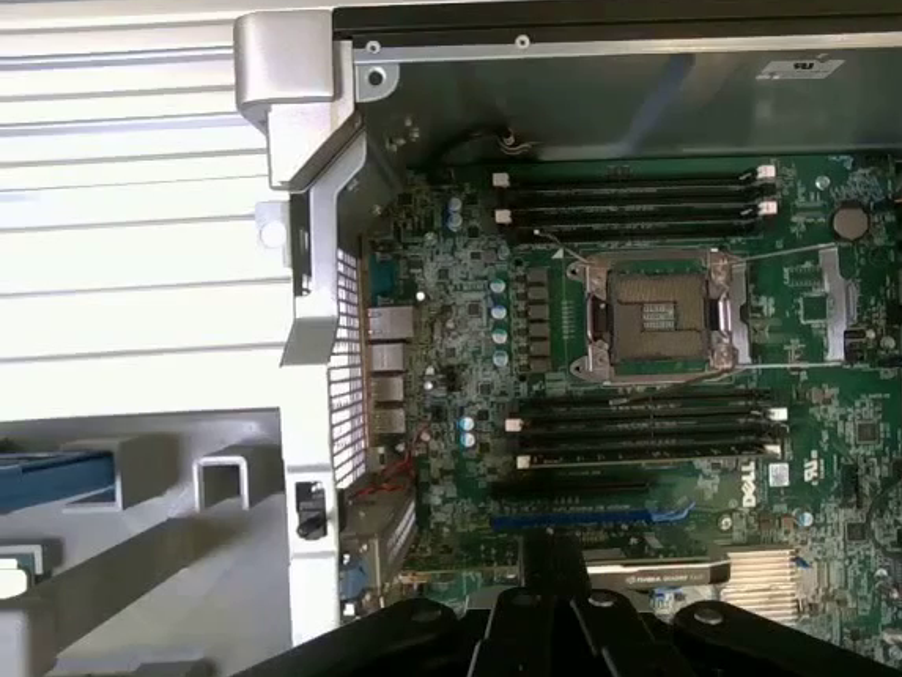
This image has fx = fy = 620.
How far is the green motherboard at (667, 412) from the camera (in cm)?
36.2
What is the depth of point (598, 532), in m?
0.33
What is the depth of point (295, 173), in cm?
21.0
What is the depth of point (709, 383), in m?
0.36
